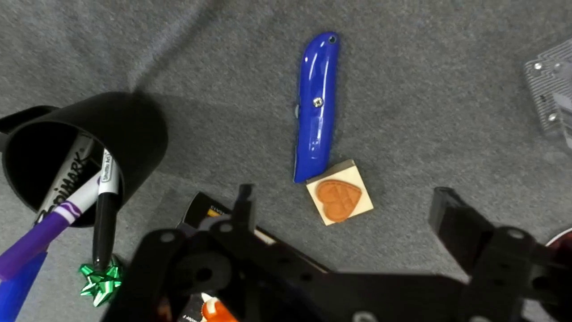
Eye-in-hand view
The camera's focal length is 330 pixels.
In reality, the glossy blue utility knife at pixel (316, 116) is 3.3 cm wide.
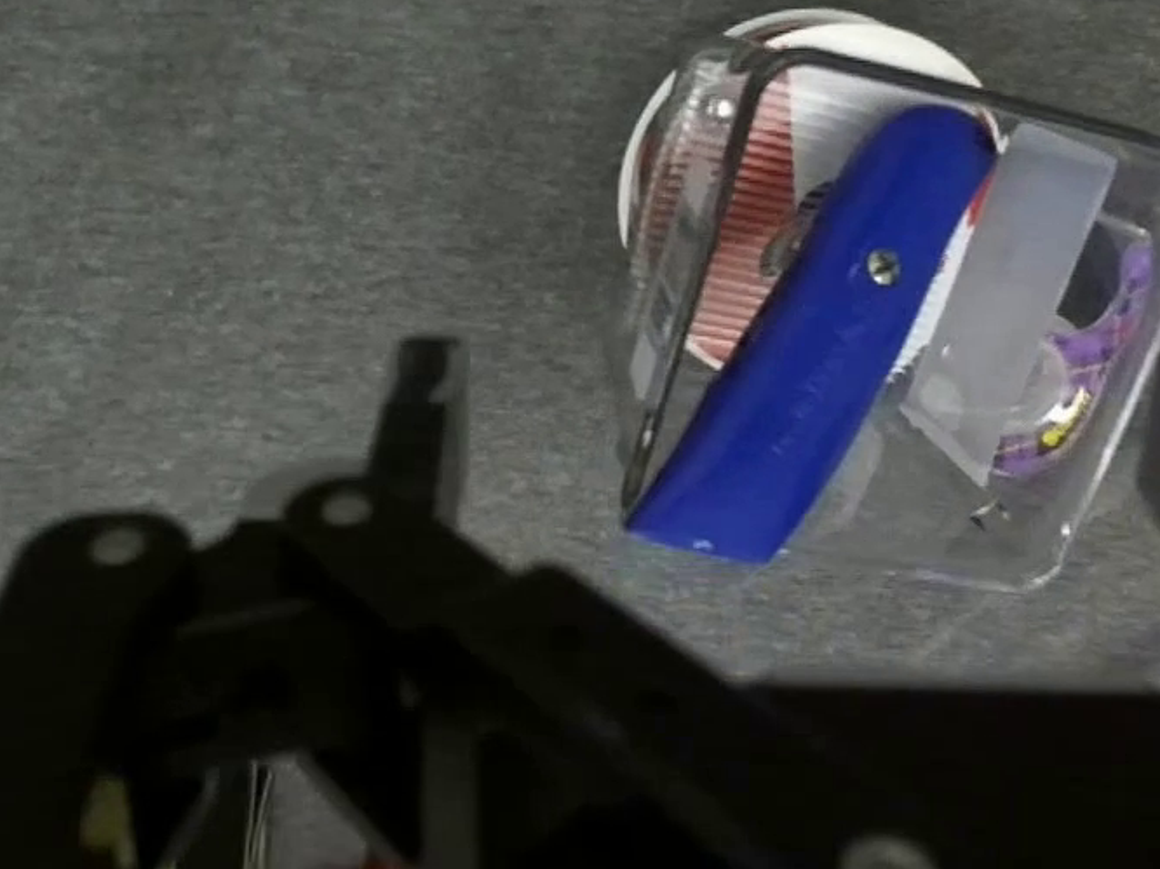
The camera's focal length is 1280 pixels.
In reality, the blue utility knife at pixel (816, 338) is 3.1 cm wide.
